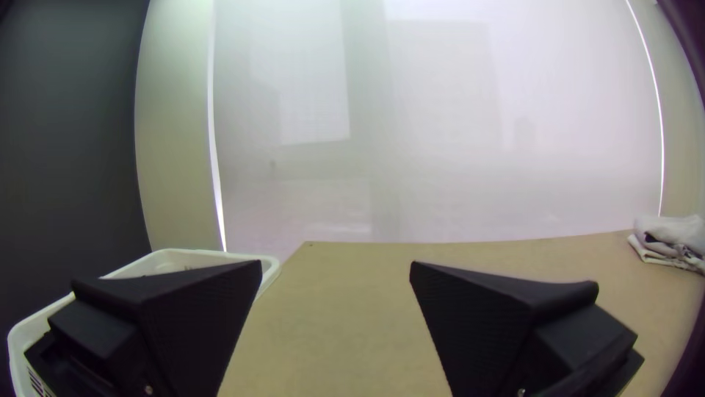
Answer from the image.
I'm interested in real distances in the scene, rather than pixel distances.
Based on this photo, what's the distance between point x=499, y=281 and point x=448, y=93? 63.3 centimeters
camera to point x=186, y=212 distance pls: 88.9 centimeters
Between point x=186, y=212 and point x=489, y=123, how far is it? 108.1 centimeters
